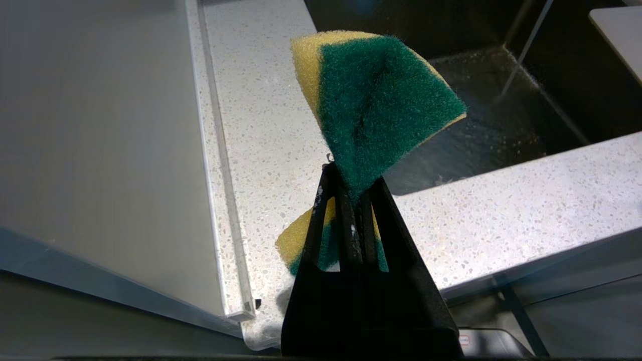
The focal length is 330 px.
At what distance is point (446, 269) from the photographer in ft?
1.06

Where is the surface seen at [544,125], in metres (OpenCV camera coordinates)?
(0.458, -0.123, 0.660)

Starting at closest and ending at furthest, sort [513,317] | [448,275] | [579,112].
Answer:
[448,275] < [579,112] < [513,317]

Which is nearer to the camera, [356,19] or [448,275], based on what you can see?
[448,275]

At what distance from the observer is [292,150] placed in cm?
41.2

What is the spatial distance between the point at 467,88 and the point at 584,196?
17.14 inches

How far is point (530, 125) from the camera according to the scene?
66.2 cm

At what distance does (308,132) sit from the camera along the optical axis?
1.403ft

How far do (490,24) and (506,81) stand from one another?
13.8 cm

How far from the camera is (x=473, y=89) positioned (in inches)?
28.67

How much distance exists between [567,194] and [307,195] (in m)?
0.29

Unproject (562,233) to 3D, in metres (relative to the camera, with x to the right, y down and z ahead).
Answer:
(0.255, 0.051, 0.341)

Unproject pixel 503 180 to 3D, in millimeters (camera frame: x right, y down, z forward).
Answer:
(210, -6, 373)

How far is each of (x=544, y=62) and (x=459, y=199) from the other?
550mm

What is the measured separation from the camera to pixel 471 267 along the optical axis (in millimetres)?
325

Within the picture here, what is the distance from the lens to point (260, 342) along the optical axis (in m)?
0.30

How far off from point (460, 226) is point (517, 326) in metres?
0.91

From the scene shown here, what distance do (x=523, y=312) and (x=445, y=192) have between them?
90.7 centimetres

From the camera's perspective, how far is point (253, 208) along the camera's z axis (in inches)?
14.61

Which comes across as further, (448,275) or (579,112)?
(579,112)

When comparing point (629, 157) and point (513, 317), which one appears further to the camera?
point (513, 317)

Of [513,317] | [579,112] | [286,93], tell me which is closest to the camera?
[286,93]

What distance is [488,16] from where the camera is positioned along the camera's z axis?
727 mm
